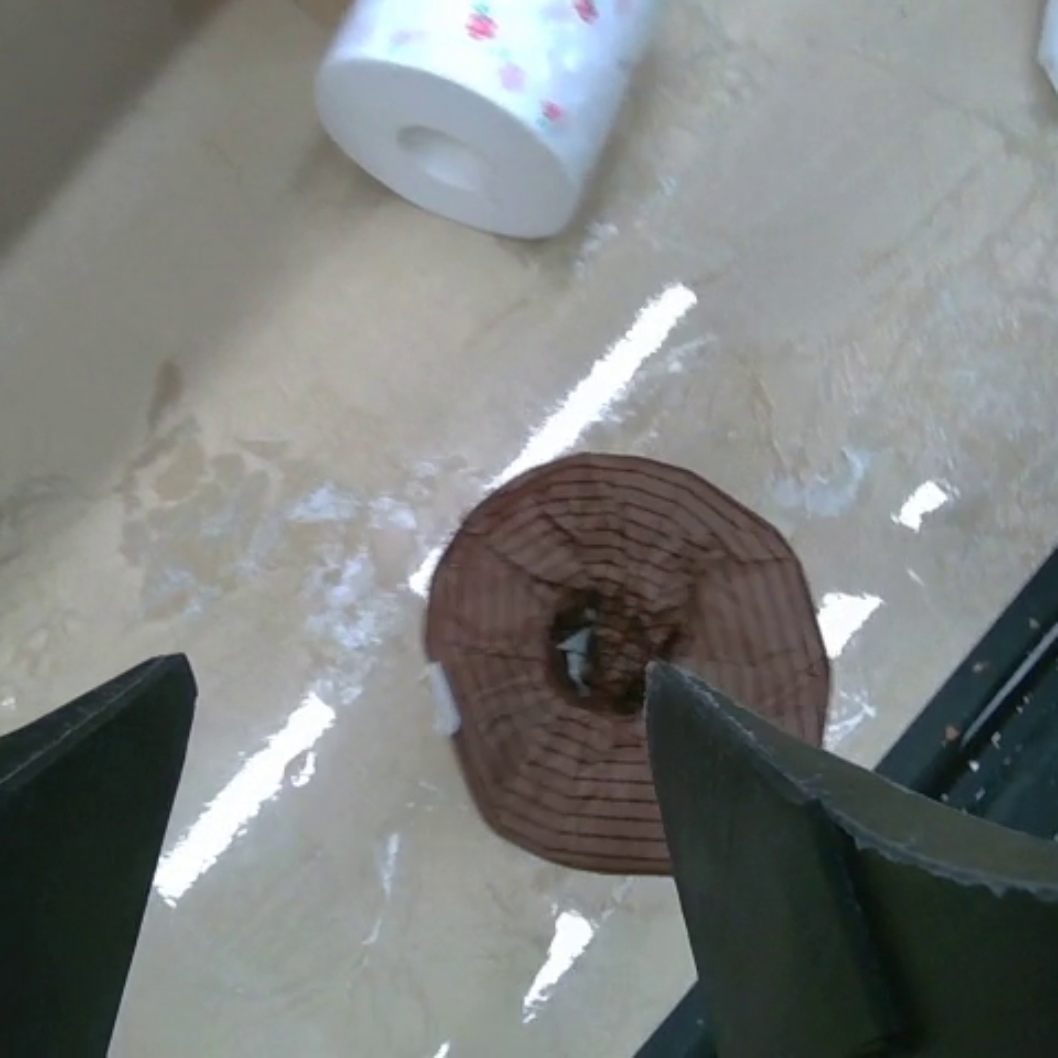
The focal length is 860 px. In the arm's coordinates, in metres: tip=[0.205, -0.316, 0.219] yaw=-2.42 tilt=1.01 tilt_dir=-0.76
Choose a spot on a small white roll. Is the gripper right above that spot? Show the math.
Small white roll: pixel (477, 109)
Spot straight below the gripper: (478, 676)
Offset right in the picture ≈ -0.002 m
Offset up in the picture ≈ 0.188 m
Picture right, in the arm's axes = (cos(yaw), sin(yaw)) = (cos(-2.42), sin(-2.42)) = (-0.751, -0.661)
Picture up, in the arm's axes = (-sin(yaw), cos(yaw)) = (0.661, -0.751)
Move = offset right × picture right + offset up × picture up = -0.002 × (-0.751, -0.661) + 0.188 × (0.661, -0.751) = (0.126, -0.140) m
New position = tip + move = (0.205, -0.316) + (0.126, -0.140) = (0.331, -0.456) m
Distance to move = √(0.126² + (-0.140)²) = 0.188 m
Lined up (within 0.02 m)? 0.188 ≥ 0.02, so no
